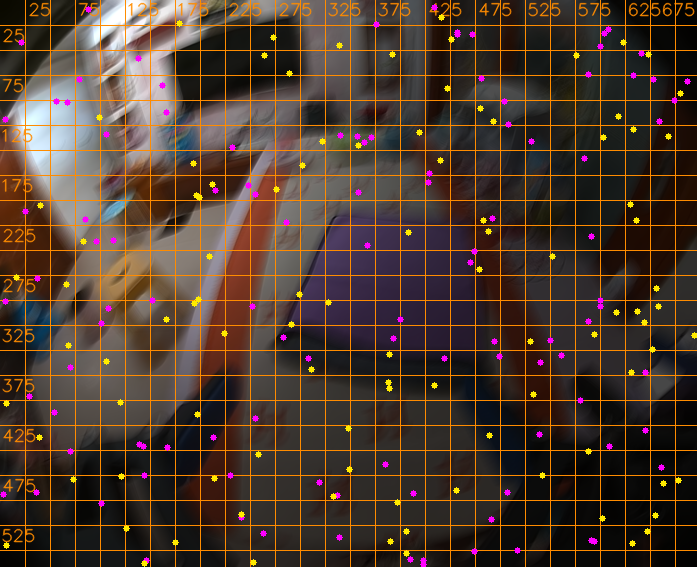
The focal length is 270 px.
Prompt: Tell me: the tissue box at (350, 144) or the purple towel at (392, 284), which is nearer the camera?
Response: the purple towel

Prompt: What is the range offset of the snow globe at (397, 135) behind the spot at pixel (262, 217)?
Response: 0.117 metres

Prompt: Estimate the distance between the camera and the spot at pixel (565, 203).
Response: 0.405 metres

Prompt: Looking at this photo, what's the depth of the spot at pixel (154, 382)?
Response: 1.085 metres

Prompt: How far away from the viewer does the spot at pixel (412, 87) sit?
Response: 1.519 metres

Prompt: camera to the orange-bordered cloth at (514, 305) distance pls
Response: 0.387 metres

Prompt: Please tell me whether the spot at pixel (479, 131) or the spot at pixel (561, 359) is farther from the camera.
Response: the spot at pixel (479, 131)

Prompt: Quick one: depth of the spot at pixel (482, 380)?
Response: 0.091 metres

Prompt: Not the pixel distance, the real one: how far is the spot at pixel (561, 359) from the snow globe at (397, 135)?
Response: 0.701 metres

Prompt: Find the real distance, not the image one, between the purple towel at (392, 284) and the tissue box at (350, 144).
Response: 0.474 metres

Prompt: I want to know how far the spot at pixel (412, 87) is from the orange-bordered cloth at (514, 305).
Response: 1.950 metres

